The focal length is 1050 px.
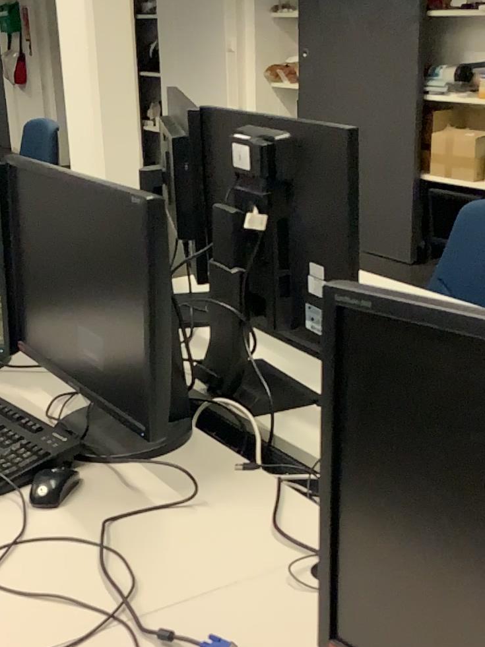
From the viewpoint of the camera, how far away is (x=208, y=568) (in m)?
1.35

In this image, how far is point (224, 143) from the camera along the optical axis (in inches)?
76.9

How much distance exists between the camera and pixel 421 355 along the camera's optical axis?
2.79 feet

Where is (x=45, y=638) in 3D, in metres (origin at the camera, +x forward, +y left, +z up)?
(1.22, 0.23, -0.37)

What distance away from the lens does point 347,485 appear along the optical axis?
3.07ft

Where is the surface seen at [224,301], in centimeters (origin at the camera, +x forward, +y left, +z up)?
(198, 4, 4)

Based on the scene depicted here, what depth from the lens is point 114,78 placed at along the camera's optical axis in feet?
11.8

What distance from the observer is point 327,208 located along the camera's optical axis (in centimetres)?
166

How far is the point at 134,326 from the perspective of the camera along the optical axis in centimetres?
155

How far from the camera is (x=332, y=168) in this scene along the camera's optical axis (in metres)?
1.67

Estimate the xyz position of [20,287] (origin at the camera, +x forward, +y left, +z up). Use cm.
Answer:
(188, 40, 7)

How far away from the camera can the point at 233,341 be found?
6.65 feet

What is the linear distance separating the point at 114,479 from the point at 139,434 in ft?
0.32
